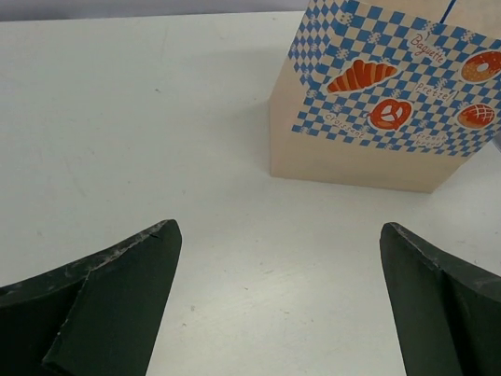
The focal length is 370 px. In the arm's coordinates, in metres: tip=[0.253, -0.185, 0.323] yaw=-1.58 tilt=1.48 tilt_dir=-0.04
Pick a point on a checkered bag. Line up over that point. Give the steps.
Checkered bag: at (388, 95)
Spot straight below the gripper: (197, 355)
Gap right in the image ≈ 0.155 m
Gap up in the image ≈ 0.249 m
Image right, in the arm's axes = (cos(yaw), sin(yaw)) = (cos(-1.58), sin(-1.58)) = (-0.009, -1.000)
Image up, in the arm's axes = (-sin(yaw), cos(yaw)) = (1.000, -0.009)
Move = gap right · image right + gap up · image up = 0.155 · (-0.009, -1.000) + 0.249 · (1.000, -0.009) = (0.248, -0.157) m
Goal = tip + move = (0.253, -0.185) + (0.248, -0.157) = (0.501, -0.342) m
Distance to move = √(0.248² + (-0.157)²) = 0.294 m
Lined up before moving (within 0.02 m)? 0.294 ≥ 0.02, so no
